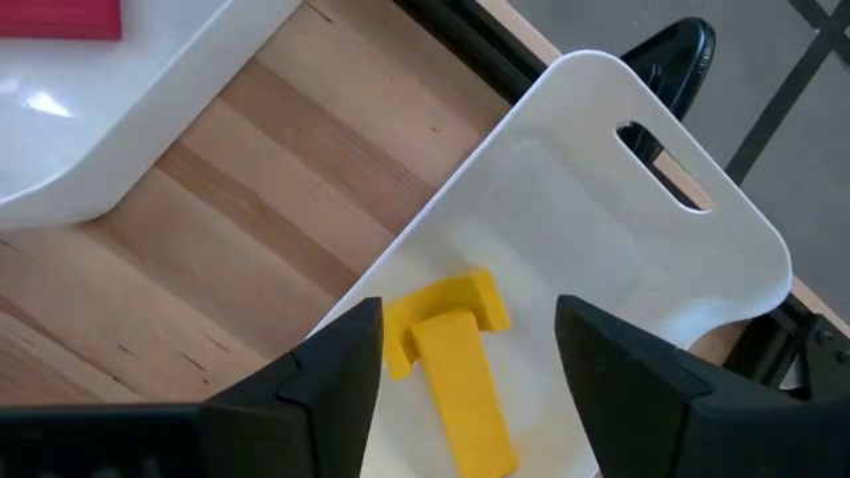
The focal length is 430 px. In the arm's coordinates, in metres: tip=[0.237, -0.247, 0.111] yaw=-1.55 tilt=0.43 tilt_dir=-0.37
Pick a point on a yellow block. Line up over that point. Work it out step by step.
Yellow block: pixel (446, 336)
Going straight down, the gripper lands at: (413, 284)
Error right in the picture ≈ 0.013 m
Error up in the picture ≈ -0.024 m
Picture right, in the arm's axes = (cos(yaw), sin(yaw)) = (cos(-1.55), sin(-1.55)) = (0.021, -1.000)
Picture up, in the arm's axes = (-sin(yaw), cos(yaw)) = (1.000, 0.021)
Move = error right · picture right + error up · picture up = 0.013 · (0.021, -1.000) + (-0.024) · (1.000, 0.021) = (-0.024, -0.014) m
Goal = tip + move = (0.237, -0.247) + (-0.024, -0.014) = (0.213, -0.261) m
Length of the move = √((-0.024)² + (-0.014)²) = 0.028 m
Already lined up (within 0.02 m)? 0.028 ≥ 0.02, so no
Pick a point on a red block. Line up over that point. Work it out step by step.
Red block: pixel (57, 25)
Going straight down, the gripper lands at: (413, 284)
Error right in the picture ≈ -0.161 m
Error up in the picture ≈ 0.114 m
Picture right, in the arm's axes = (cos(yaw), sin(yaw)) = (cos(-1.55), sin(-1.55)) = (0.021, -1.000)
Picture up, in the arm's axes = (-sin(yaw), cos(yaw)) = (1.000, 0.021)
Move = error right · picture right + error up · picture up = -0.161 · (0.021, -1.000) + 0.114 · (1.000, 0.021) = (0.111, 0.163) m
Goal = tip + move = (0.237, -0.247) + (0.111, 0.163) = (0.348, -0.084) m
Length of the move = √(0.111² + 0.163²) = 0.197 m
Already lined up (within 0.02 m)? 0.197 ≥ 0.02, so no
